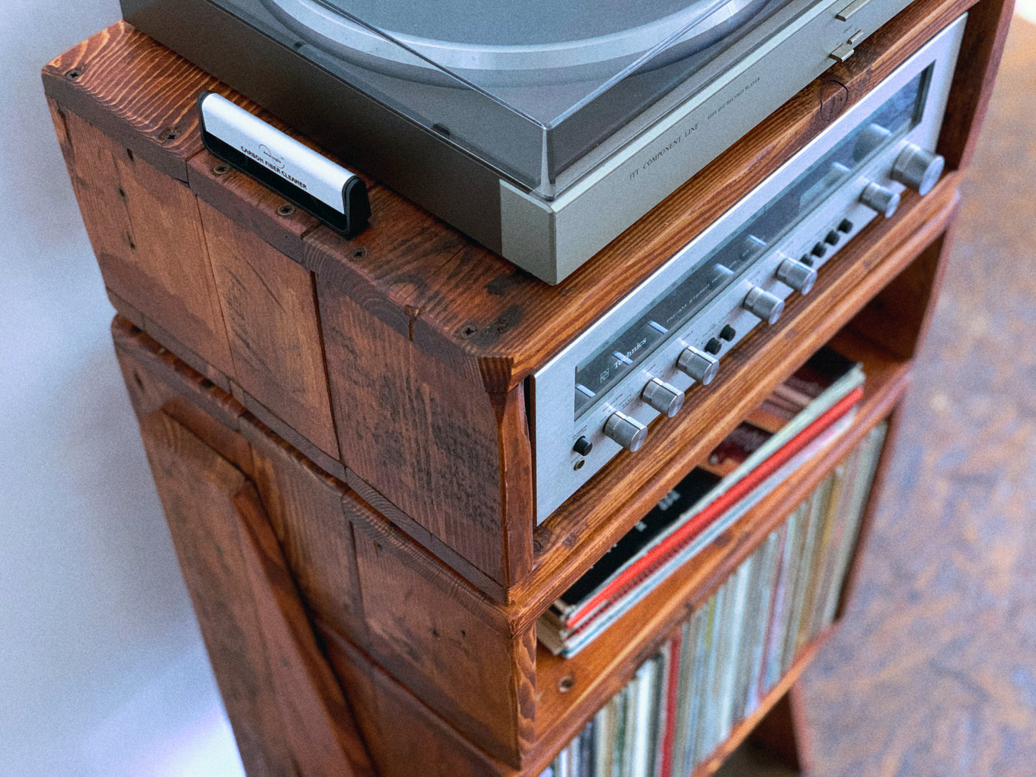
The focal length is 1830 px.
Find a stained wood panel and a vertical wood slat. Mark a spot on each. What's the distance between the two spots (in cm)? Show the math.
Stained wood panel: pixel (416, 432), depth ≈ 108.8 cm
Vertical wood slat: pixel (145, 239), depth ≈ 118.0 cm
Gap in the image plane ≈ 21.7 cm
Depth gap = 118.0 - 108.8 = 9.2 cm
Distance = √(gap in the image plane² + depth gap²) = √(21.7² + 9.2²) = 23.6 cm
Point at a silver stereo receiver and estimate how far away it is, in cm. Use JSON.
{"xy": [735, 274], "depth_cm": 118.6}
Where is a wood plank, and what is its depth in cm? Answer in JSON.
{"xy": [728, 393], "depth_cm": 124.2}
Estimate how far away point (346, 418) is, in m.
1.136
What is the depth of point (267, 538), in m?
1.306
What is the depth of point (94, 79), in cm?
112.5
